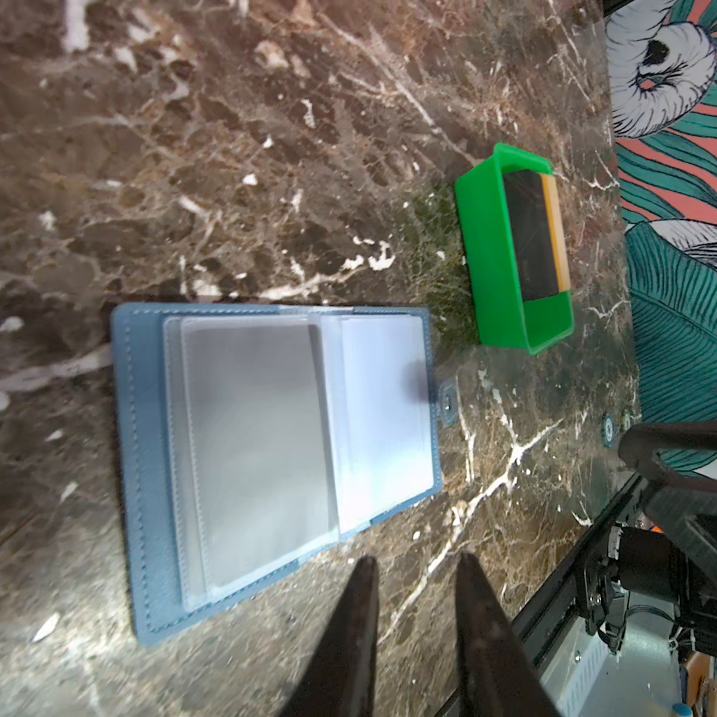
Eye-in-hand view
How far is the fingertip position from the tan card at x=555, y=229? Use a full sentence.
The tan card at x=555, y=229 lies roughly 28.1 centimetres from the fingertips.

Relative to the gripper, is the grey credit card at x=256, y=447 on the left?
Yes.

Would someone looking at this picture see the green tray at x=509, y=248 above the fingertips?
Yes.

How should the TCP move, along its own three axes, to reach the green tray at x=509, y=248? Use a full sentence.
The arm brings its fingertips to the green tray at x=509, y=248 by translating the gripper 6.5 centimetres to the right, 2.4 centimetres up and 19.4 centimetres forward.

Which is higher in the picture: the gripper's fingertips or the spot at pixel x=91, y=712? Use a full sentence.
The gripper's fingertips are higher in the picture.

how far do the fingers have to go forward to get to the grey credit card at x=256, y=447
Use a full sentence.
Projected onto the approach axis, the distance from the fingertips to the grey credit card at x=256, y=447 comes to 6.3 centimetres.

